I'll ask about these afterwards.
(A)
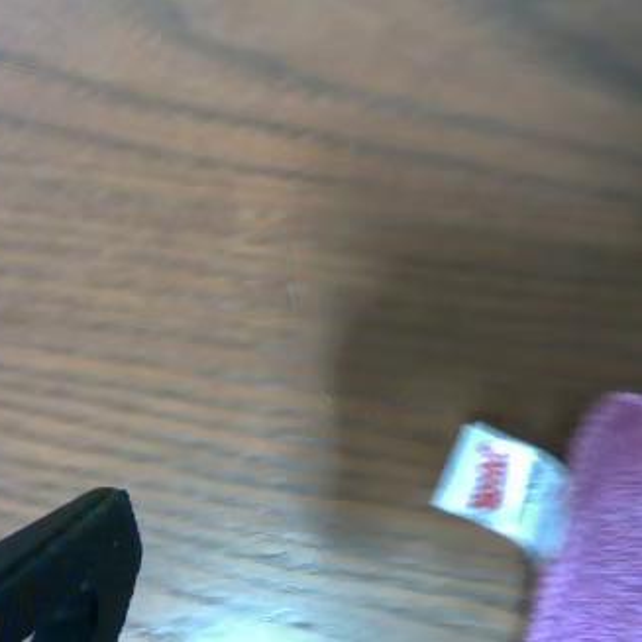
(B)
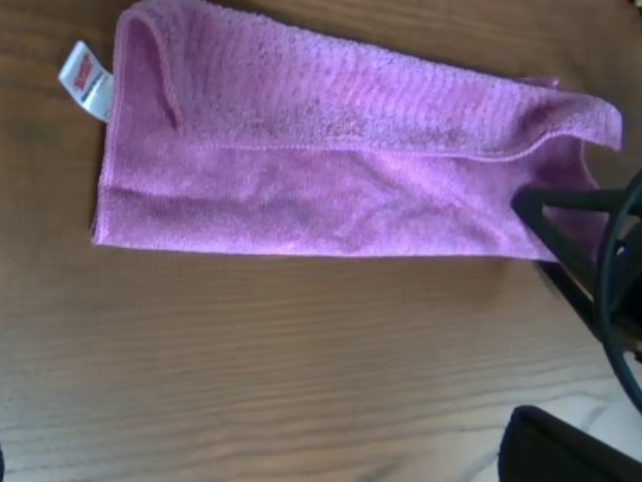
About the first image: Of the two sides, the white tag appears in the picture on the right.
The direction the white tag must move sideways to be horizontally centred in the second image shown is right.
